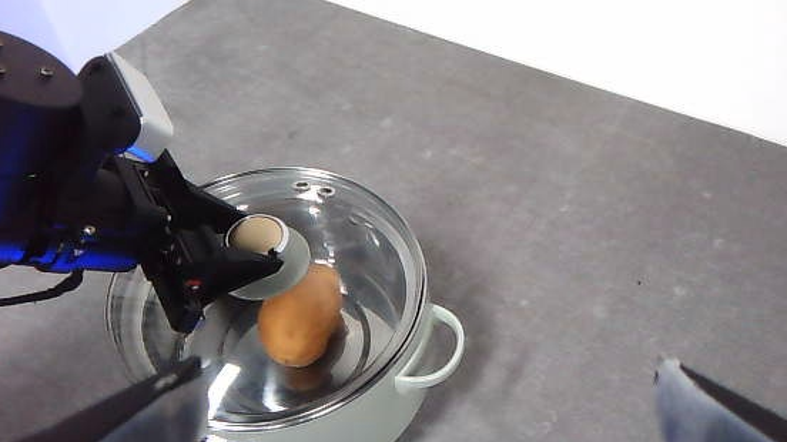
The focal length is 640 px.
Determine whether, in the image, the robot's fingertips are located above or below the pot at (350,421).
The robot's fingertips appear above the pot at (350,421) in the image.
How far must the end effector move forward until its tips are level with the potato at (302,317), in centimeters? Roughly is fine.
The gripper's remaining advance to be level with the potato at (302,317) is 35 centimeters.
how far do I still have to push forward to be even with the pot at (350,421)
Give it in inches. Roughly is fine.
In the gripper's forward direction, the gap from the tips to the pot at (350,421) measures 11 inches.
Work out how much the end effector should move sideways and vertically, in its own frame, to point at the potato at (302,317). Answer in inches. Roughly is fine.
The alignment correction needed for the potato at (302,317) in the gripper frame is 4 inches to the left and 7 inches down.
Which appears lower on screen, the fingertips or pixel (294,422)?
In the image, pixel (294,422) appears lower than the fingertips.
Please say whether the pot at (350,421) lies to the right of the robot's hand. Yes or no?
no
